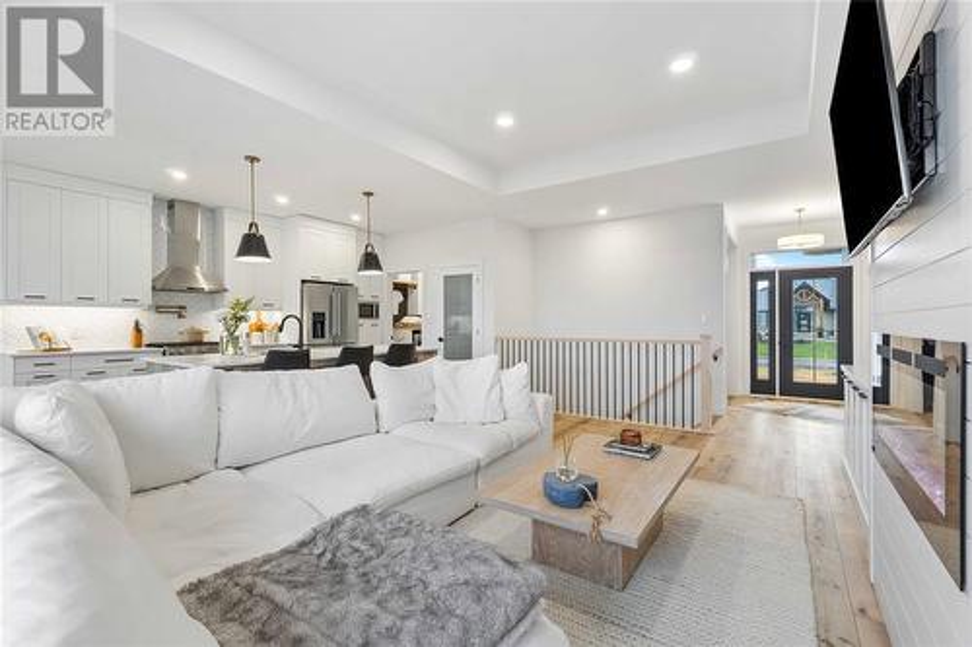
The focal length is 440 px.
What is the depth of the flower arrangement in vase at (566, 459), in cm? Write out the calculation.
Endpoints: (563, 435), (568, 481)
Actual span ≈ 21.4 cm
Span in pixels = √((568 − 563)² + (481 − 435)²) = 46 px
Distance = focal length × actual span / span in pixels = 440 × 21.4 / 46 = 204.7 cm
